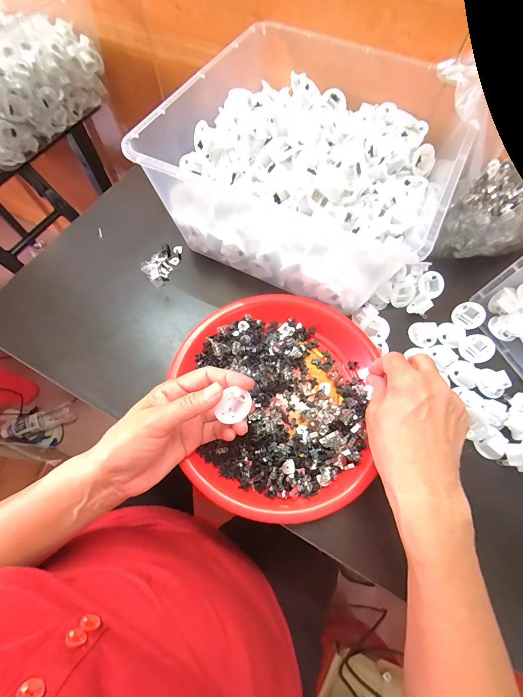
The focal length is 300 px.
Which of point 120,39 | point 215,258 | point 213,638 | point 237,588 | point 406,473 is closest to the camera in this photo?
point 406,473

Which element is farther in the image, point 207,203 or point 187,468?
point 207,203

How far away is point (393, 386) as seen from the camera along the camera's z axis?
0.243 m

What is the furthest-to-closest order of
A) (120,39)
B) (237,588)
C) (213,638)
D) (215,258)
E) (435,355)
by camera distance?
(120,39) > (215,258) > (435,355) > (237,588) > (213,638)

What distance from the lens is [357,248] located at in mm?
325

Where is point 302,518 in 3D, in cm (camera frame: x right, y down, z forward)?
(3.6, 15.1, 26.7)

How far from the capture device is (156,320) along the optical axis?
1.261ft

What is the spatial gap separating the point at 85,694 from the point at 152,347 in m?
0.284

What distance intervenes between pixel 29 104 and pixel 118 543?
2.010 feet

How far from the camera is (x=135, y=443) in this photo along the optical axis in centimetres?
22.8

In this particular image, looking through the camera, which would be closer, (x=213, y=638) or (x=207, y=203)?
(x=213, y=638)

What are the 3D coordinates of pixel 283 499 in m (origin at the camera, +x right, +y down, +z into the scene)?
(0.021, 0.138, 0.278)

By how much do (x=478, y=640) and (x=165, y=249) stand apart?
467 mm

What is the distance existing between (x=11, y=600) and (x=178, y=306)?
0.983 ft

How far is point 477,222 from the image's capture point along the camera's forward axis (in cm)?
36.4

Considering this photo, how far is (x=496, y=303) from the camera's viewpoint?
36.3 centimetres

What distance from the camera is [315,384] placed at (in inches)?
13.25

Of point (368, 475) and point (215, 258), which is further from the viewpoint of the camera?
point (215, 258)

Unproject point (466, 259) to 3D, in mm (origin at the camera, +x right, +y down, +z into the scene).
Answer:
(277, -120, 409)

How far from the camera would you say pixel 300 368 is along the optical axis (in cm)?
34.1

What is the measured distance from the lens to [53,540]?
0.253 metres

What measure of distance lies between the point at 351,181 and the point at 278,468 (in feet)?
1.029

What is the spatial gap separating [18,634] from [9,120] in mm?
602
